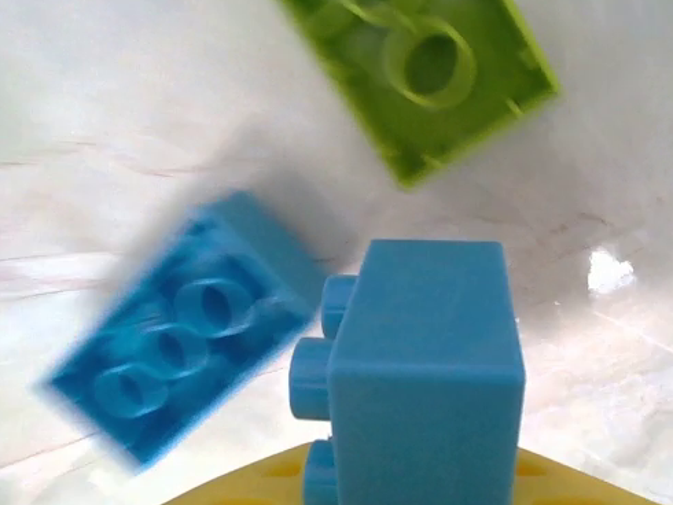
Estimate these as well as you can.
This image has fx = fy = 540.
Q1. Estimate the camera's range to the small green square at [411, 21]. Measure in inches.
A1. 3 inches

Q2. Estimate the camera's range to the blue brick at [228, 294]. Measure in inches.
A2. 4 inches

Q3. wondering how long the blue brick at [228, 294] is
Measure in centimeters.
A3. 6 centimeters

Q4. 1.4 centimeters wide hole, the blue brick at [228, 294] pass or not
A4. no

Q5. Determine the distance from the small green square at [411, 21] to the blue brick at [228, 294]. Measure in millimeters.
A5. 62 millimeters

